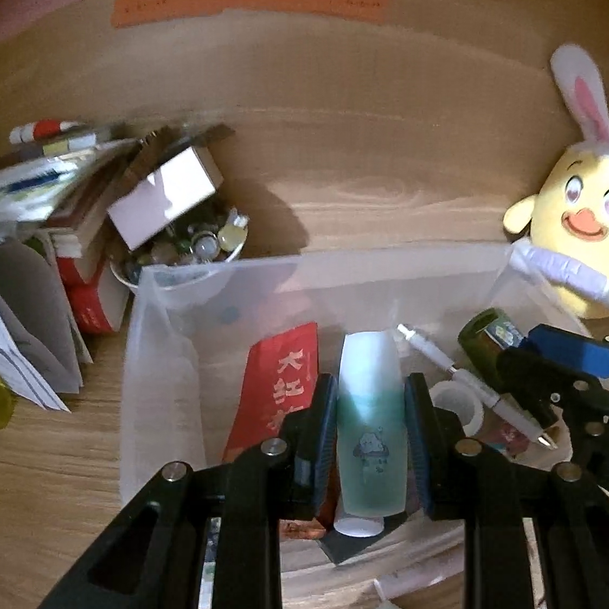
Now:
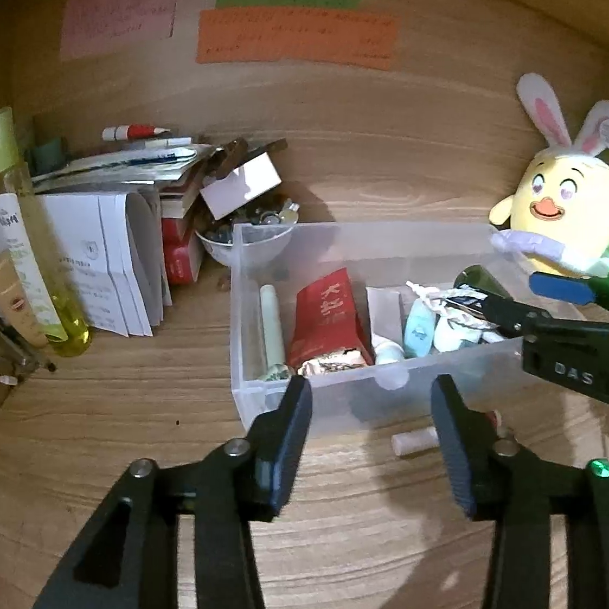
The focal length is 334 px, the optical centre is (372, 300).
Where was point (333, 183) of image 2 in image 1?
[299, 180]
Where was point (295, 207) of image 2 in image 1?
[243, 222]
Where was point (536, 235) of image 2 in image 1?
[571, 260]
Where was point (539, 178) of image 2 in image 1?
[576, 181]
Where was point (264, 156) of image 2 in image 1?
[190, 154]
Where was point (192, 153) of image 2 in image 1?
[77, 167]
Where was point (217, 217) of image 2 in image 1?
[132, 245]
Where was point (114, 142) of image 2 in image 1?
[21, 147]
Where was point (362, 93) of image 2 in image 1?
[341, 55]
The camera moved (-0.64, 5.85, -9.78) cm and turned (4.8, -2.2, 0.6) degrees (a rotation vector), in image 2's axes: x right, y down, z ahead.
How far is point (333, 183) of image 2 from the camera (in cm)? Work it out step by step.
Same point in image 1: (299, 180)
Lens distortion: too large to triangulate
Depth: about 37.9 cm
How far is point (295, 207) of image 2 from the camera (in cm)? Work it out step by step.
Same point in image 1: (243, 222)
Lens distortion: too large to triangulate
Depth: about 32.8 cm
